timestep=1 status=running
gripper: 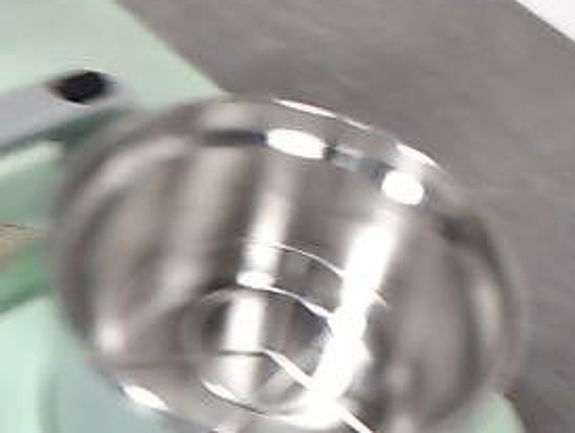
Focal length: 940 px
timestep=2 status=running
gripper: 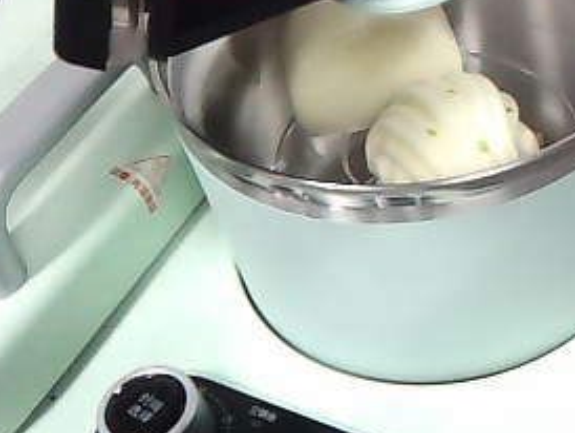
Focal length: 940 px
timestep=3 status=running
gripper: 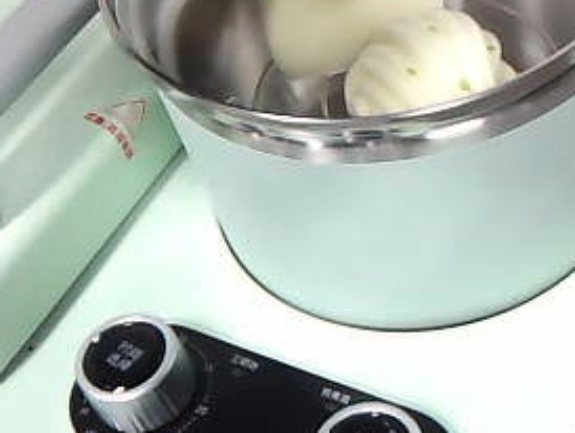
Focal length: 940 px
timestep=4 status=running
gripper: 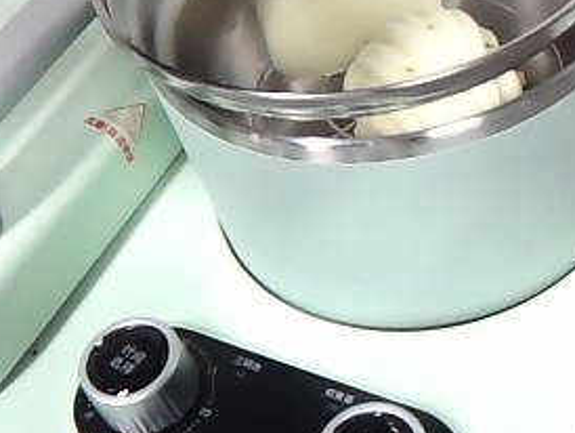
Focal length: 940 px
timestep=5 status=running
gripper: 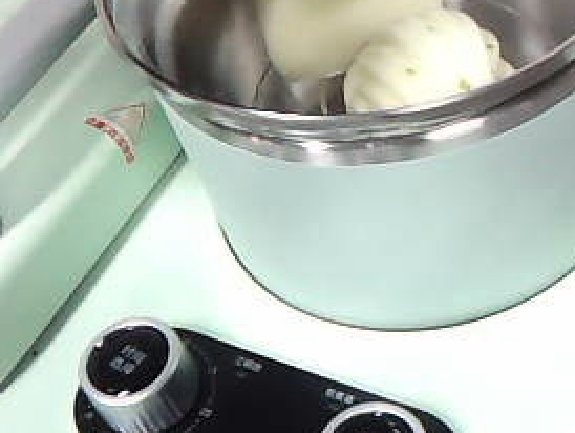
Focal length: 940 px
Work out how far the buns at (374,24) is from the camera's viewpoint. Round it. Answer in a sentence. The camera is separated from the buns at (374,24) by 13 inches.
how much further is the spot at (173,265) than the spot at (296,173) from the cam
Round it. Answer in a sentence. The difference in camera distance, the spot at (173,265) minus the spot at (296,173), is 3 inches.
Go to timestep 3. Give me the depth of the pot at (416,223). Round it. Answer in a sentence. The range from the camera to the pot at (416,223) is 10 inches.
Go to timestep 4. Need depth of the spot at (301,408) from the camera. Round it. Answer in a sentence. From where the picture was taken, the spot at (301,408) is about 12 inches away.
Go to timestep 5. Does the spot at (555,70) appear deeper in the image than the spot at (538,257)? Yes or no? no
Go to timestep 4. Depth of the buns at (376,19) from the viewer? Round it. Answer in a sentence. The buns at (376,19) lies at roughly 13 inches from the camera.
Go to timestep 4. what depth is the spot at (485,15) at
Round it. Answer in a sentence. Seen from the camera, the spot at (485,15) lies at a depth of 13 inches.
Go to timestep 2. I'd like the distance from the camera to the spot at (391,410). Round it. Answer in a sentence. The estimated depth of the spot at (391,410) from the camera is 12 inches.
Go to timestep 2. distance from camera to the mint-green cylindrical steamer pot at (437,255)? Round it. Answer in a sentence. The mint-green cylindrical steamer pot at (437,255) sits 10 inches from the camera.
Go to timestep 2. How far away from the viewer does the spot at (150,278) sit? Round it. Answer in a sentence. Relative to the camera, the spot at (150,278) sits at a depth of 14 inches.
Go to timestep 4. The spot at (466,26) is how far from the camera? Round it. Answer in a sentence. The spot at (466,26) appears at a camera distance of 12 inches.
